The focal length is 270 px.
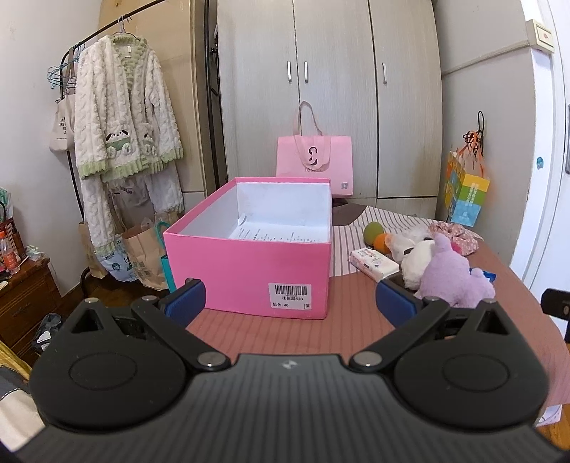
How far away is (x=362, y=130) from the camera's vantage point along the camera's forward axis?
1110 mm

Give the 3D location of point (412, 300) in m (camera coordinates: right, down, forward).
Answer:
(0.053, 0.034, 0.100)

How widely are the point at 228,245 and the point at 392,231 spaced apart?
38.3 centimetres

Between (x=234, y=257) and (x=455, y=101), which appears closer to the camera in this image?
(x=234, y=257)

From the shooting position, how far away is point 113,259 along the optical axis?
114.9cm

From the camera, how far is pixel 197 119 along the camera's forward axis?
1.223 m

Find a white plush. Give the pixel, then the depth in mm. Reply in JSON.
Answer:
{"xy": [419, 262], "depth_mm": 333}

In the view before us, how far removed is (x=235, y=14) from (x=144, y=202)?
112.4 centimetres

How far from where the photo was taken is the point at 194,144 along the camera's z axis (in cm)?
127.3

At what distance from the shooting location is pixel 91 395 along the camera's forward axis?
0.037 metres

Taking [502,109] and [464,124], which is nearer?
[502,109]

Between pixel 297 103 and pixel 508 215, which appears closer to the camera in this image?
pixel 508 215

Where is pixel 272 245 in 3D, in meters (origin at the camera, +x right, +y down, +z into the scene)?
(-0.015, 0.027, 0.276)

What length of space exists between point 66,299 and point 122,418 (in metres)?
1.712

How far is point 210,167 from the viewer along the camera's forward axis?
1.374 m

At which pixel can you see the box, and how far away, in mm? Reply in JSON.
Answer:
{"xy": [249, 264], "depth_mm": 289}

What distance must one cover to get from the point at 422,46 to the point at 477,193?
2.470ft

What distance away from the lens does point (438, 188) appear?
3.913 ft

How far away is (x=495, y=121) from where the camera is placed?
66.8 centimetres
